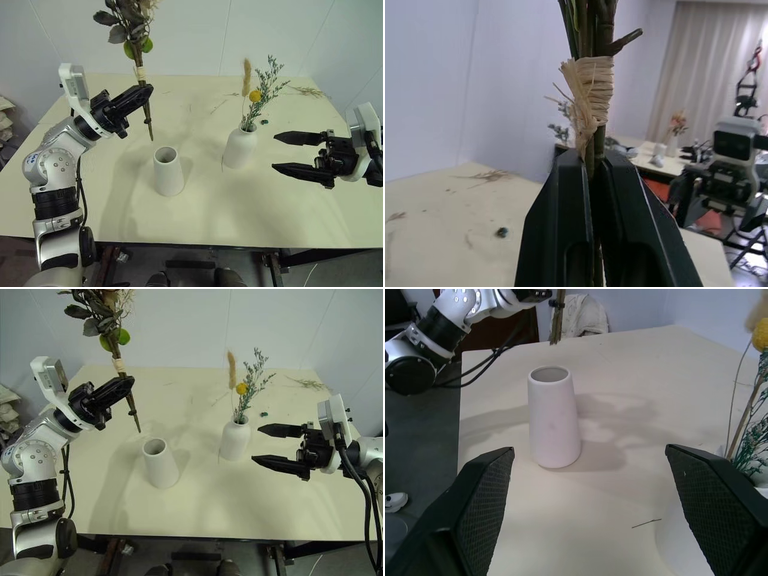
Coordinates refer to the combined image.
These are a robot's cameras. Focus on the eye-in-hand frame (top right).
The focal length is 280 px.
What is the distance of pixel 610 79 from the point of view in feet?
0.27

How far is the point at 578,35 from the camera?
3.35 inches

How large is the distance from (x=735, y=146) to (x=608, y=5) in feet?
0.94

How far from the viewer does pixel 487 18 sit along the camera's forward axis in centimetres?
76.7

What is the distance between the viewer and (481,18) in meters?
0.75

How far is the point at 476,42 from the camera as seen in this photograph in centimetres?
76.0

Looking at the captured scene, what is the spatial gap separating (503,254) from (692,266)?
0.41m

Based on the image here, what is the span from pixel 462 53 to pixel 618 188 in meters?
0.77

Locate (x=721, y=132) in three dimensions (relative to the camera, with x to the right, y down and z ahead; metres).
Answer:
(0.163, -0.012, 0.316)

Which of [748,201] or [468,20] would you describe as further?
[468,20]

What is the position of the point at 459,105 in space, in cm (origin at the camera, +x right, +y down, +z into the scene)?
(-32.5, -10.7, 76.9)

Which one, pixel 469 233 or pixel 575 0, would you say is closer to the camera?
pixel 575 0

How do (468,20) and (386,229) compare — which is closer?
(386,229)

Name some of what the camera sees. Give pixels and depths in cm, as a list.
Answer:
- rose bouquet [591, 54]: 8.5 cm

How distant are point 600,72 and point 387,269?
39.4 cm

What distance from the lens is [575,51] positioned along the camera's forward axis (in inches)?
3.45

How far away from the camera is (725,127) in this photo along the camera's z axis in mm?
316

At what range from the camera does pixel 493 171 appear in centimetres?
79.7
